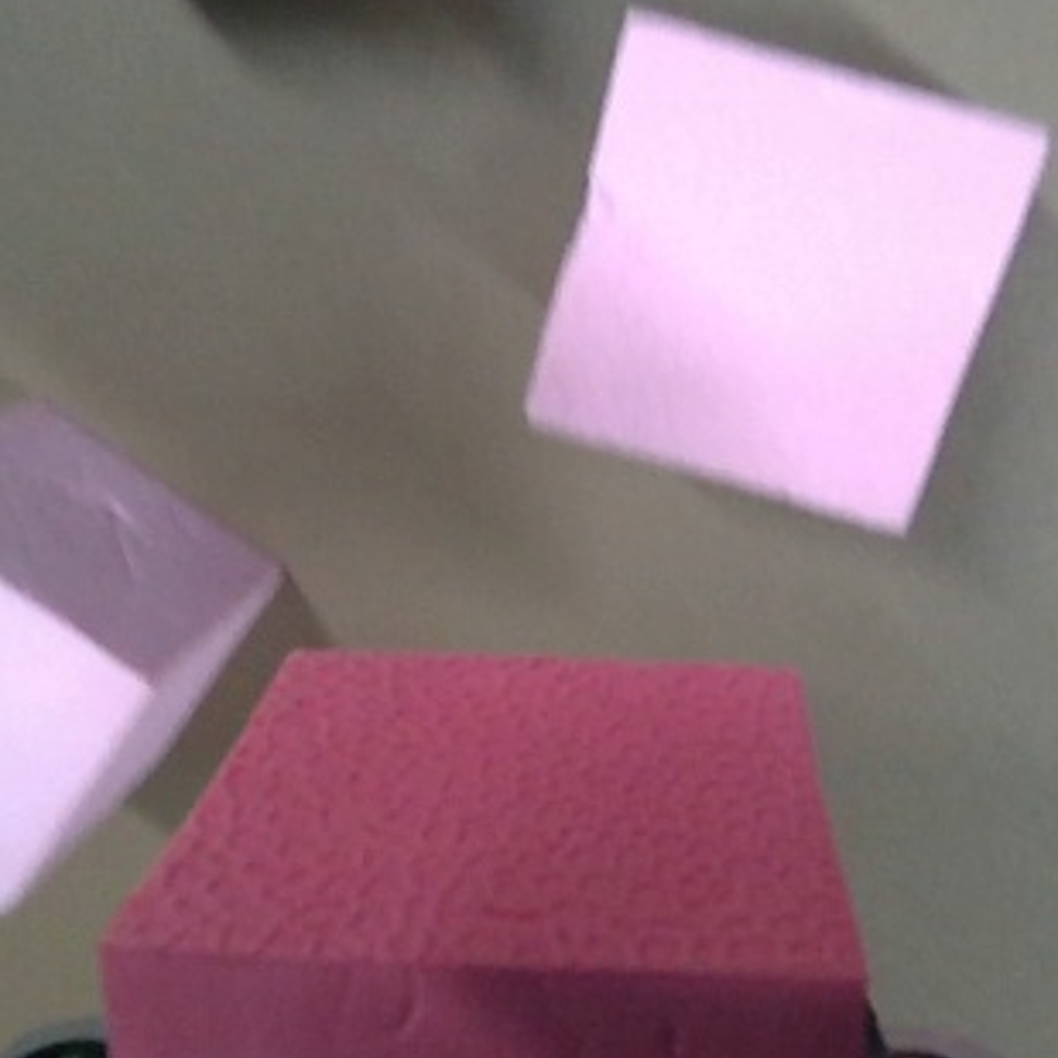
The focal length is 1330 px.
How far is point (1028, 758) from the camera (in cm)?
27.1
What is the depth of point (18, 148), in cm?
26.2
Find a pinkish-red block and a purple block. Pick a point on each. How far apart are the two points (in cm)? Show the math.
Pinkish-red block: at (491, 933), depth ≈ 10.2 cm
Purple block: at (5, 618), depth ≈ 22.5 cm
Offset in the image plane ≈ 9.5 cm
Depth offset = 22.5 - 10.2 = 12.3 cm
Straight-line distance = √(offset in the image plane² + depth offset²) = √(9.5² + 12.3²) = 15.5 cm
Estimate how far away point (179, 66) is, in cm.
25.3
